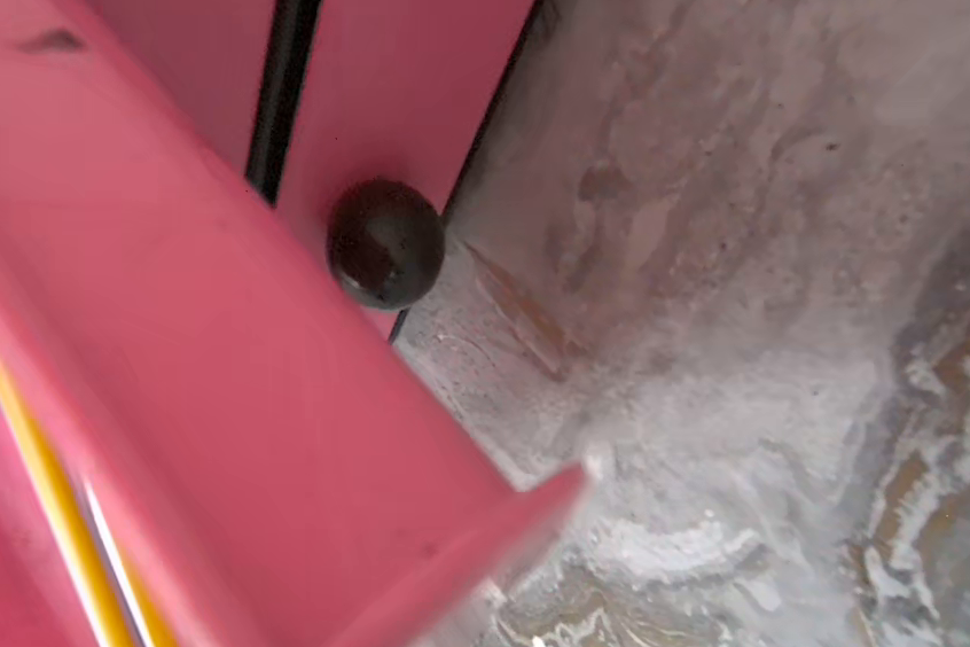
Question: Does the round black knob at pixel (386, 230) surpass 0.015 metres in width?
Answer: Yep.

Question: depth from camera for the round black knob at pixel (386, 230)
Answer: I'd say 0.172 metres.

